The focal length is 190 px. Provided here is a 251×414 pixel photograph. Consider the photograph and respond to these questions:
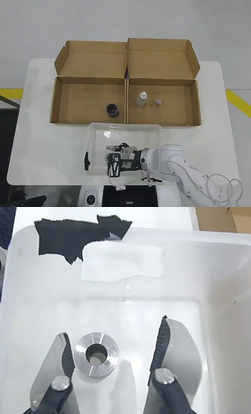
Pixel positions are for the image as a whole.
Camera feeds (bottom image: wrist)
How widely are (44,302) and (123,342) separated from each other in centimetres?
9.5

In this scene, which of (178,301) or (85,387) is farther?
(178,301)

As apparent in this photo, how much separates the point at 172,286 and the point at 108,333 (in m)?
0.087

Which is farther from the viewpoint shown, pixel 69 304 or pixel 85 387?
pixel 69 304

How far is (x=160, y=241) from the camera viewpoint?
0.152 meters

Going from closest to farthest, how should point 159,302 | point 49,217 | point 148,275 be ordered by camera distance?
point 148,275, point 159,302, point 49,217

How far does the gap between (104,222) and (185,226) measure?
18.2 cm

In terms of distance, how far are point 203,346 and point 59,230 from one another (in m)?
0.187

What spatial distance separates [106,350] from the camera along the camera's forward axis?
161 mm

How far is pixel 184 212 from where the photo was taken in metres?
0.294

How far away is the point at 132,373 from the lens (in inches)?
8.02

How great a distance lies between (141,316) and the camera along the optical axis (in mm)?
229

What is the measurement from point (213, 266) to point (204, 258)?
16 millimetres

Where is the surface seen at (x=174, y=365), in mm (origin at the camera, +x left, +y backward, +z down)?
(-24, -97, 28)

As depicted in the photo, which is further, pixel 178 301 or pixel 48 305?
pixel 178 301

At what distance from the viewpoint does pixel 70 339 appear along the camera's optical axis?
0.699 ft

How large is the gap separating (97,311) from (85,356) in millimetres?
77

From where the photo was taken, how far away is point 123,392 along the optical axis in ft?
0.643

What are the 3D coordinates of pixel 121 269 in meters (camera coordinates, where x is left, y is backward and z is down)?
(0.006, -0.182, -0.037)

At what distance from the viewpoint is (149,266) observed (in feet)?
0.585

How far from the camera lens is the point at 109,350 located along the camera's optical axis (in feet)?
0.529

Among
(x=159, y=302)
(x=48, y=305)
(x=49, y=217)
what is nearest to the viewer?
(x=48, y=305)

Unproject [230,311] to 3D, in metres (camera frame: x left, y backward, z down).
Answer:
(-0.105, -0.197, 0.001)
